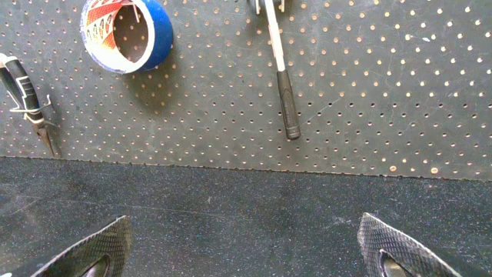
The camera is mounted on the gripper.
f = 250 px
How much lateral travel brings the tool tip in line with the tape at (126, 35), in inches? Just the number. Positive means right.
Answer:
-6.4
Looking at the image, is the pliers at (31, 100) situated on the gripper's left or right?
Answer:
left
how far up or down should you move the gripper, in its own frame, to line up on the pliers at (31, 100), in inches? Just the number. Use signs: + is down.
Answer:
1.8
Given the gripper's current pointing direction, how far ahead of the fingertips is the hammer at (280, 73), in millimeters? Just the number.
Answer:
245
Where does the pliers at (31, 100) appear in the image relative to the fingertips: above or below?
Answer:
Above
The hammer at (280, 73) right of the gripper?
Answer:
Yes
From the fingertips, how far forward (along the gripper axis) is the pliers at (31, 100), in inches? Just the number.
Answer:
10.6
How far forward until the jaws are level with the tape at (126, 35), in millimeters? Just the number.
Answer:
285
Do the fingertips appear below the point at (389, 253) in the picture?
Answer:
No
